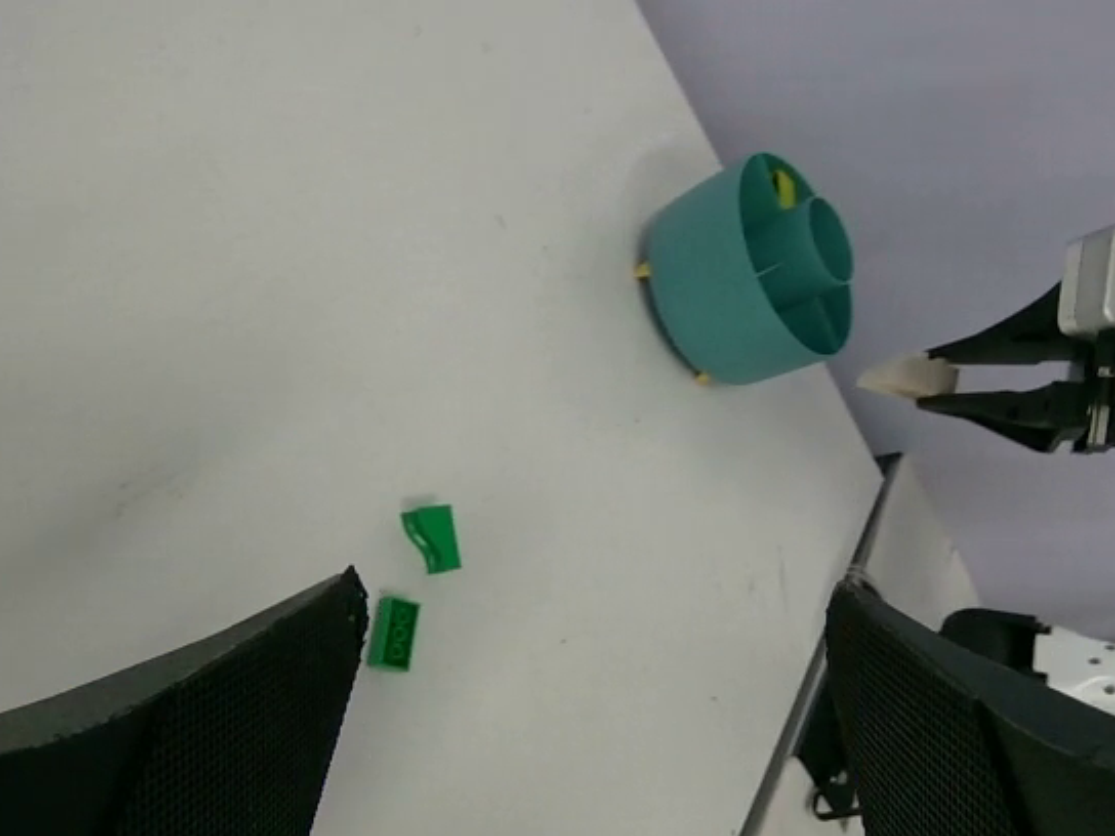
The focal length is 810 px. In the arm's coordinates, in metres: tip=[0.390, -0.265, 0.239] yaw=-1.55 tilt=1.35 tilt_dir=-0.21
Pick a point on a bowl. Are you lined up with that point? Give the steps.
Bowl: pixel (759, 267)
Where the gripper would land if lowered vertically: (174, 692)
Offset right in the image: about 0.279 m
Offset up in the image: about 0.303 m
Image right, in the arm's axes = (cos(yaw), sin(yaw)) = (cos(-1.55), sin(-1.55)) = (0.021, -1.000)
Image up, in the arm's axes = (-sin(yaw), cos(yaw)) = (1.000, 0.021)
Move = offset right * image right + offset up * image up = 0.279 * (0.021, -1.000) + 0.303 * (1.000, 0.021) = (0.309, -0.273) m
New position = tip + move = (0.390, -0.265) + (0.309, -0.273) = (0.699, -0.538) m
Length of the move = sqrt(0.309^2 + (-0.273)^2) = 0.412 m
Lined up (within 0.02 m)? 0.412 >= 0.02, so no
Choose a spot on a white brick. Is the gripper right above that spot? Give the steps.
White brick: pixel (902, 375)
Where the gripper would land if lowered vertically: (174, 692)
Offset right in the image: about 0.295 m
Offset up in the image: about 0.195 m
Image right, in the arm's axes = (cos(yaw), sin(yaw)) = (cos(-1.55), sin(-1.55)) = (0.021, -1.000)
Image up, in the arm's axes = (-sin(yaw), cos(yaw)) = (1.000, 0.021)
Move = offset right * image right + offset up * image up = 0.295 * (0.021, -1.000) + 0.195 * (1.000, 0.021) = (0.201, -0.291) m
New position = tip + move = (0.390, -0.265) + (0.201, -0.291) = (0.591, -0.556) m
Length of the move = sqrt(0.201^2 + (-0.291)^2) = 0.354 m
Lined up (within 0.02 m)? 0.354 >= 0.02, so no
